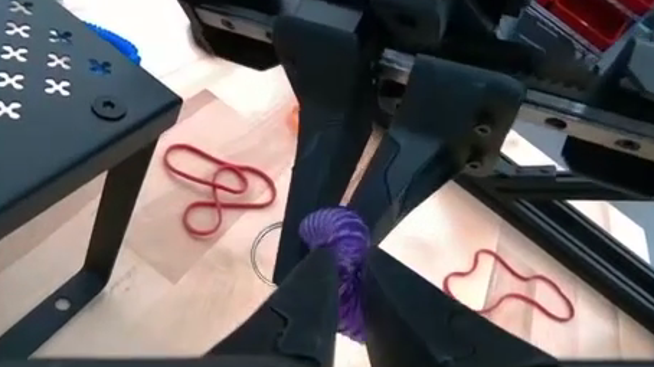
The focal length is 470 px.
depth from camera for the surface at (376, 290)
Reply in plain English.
Approximately 0.085 m.
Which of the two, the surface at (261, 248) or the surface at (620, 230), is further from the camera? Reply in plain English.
The surface at (620, 230), it's more distant.
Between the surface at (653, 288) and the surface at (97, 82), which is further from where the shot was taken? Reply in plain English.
The surface at (653, 288) is the more distant one.
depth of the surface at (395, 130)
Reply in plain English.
Somewhere near 0.138 m.
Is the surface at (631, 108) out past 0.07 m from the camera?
Yes
